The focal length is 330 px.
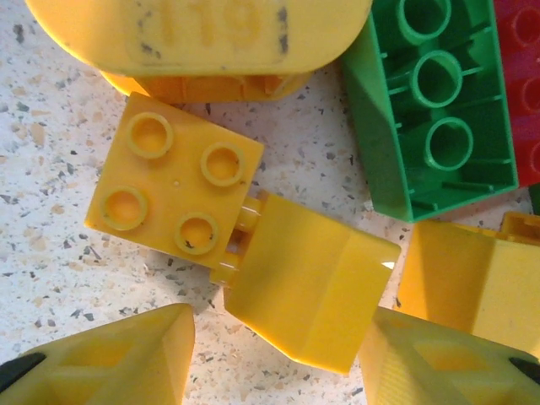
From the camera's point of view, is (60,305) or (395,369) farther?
(60,305)

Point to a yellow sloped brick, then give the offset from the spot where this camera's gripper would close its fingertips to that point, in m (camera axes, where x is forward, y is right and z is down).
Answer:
(305, 308), offset (-0.022, 0.006, -0.011)

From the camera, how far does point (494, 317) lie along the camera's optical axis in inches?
3.20

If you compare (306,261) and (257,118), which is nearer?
(306,261)

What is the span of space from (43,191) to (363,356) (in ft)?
0.31

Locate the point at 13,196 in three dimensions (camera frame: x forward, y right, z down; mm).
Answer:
(85, -67, -2)

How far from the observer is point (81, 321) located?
0.301 feet

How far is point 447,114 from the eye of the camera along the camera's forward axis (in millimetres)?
88

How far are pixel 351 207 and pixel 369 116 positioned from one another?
3.0 centimetres

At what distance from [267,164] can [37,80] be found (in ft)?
0.21

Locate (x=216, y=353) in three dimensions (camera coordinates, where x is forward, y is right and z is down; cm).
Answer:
(10.0, -1.6, 4.6)

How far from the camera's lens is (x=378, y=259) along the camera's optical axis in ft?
0.23

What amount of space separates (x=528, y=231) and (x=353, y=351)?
0.227 feet

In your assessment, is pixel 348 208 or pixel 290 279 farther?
pixel 348 208

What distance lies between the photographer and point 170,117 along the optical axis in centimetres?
7.0

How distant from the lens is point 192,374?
9.9cm

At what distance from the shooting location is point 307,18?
0.06 m

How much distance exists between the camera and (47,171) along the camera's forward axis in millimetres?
85
